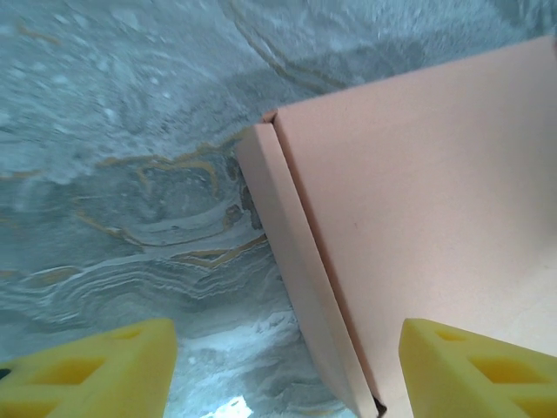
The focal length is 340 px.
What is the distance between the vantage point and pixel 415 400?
8.4 centimetres

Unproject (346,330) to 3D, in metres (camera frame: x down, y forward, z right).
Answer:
(0.038, 0.106, 0.020)

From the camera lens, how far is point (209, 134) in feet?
0.452

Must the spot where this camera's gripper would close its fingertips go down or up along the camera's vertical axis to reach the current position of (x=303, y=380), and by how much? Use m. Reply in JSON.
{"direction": "down", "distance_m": 0.037}

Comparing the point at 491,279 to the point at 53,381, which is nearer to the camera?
the point at 53,381

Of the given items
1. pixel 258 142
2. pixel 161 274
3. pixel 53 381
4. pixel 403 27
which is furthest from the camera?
pixel 403 27

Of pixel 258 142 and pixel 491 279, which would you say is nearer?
pixel 258 142

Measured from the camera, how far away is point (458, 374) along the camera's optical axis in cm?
6.4

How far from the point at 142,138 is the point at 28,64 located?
44mm

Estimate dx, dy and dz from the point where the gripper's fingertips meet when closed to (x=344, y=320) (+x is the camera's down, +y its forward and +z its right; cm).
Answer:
(0.0, 1.4, 1.8)

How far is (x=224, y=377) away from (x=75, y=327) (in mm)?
57

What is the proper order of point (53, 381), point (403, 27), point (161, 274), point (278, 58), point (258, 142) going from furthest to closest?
point (403, 27)
point (278, 58)
point (161, 274)
point (258, 142)
point (53, 381)

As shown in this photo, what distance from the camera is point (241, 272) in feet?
0.452

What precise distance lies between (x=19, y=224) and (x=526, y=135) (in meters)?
0.194

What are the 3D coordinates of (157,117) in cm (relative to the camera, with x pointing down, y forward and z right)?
(-3.5, 13.1, -4.8)

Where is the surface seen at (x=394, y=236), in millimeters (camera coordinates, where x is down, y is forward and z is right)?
(9, 115, 38)

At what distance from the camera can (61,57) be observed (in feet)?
0.398

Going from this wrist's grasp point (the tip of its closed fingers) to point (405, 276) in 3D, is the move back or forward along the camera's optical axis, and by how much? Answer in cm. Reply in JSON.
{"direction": "forward", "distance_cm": 2.2}

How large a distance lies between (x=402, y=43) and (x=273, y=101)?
8.1cm

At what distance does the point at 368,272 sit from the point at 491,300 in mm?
55

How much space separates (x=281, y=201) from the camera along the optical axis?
0.103 metres

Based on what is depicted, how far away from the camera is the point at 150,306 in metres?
0.125

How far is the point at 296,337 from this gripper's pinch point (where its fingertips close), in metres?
0.054

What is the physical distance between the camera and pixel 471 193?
12.7 cm

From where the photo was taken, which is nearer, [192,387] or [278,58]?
[192,387]

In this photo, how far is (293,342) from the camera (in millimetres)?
143

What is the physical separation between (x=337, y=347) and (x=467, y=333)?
3.9 cm
